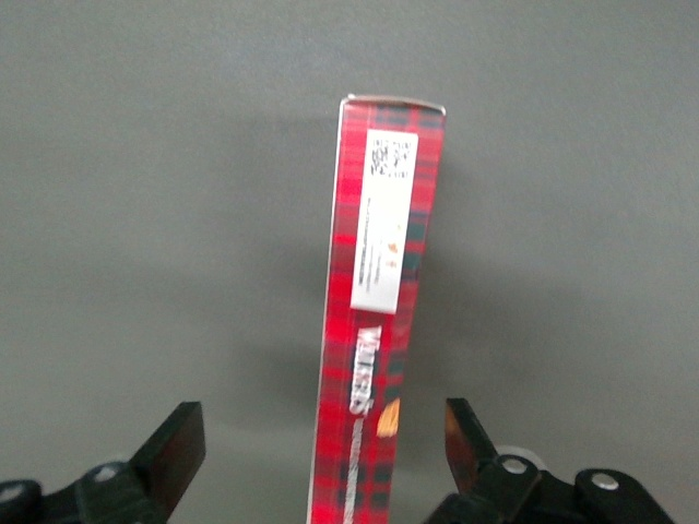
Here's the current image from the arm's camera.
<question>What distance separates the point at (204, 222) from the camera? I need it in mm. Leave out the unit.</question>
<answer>279</answer>
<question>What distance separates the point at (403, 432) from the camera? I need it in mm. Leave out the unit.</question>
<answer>315</answer>
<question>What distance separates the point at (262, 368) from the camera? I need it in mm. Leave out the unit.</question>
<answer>306</answer>
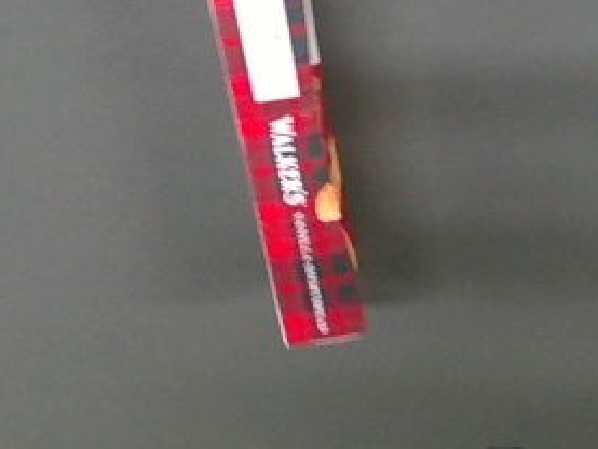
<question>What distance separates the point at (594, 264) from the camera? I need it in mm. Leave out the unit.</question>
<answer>507</answer>
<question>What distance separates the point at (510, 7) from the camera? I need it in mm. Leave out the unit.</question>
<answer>447</answer>
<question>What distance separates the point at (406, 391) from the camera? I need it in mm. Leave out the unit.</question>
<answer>550</answer>
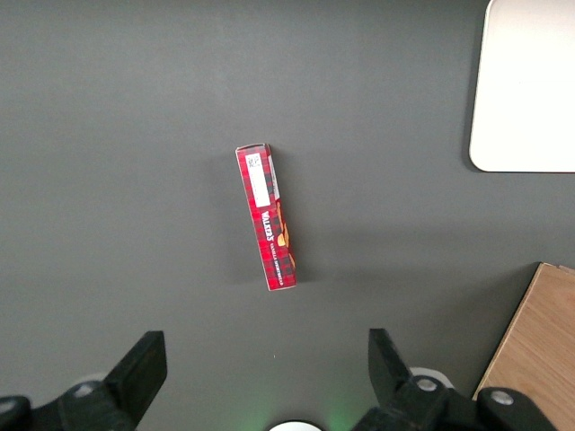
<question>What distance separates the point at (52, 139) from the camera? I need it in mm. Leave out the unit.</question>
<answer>575</answer>
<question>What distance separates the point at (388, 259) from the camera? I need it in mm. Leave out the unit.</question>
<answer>607</answer>
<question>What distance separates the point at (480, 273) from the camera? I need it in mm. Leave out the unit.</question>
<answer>608</answer>
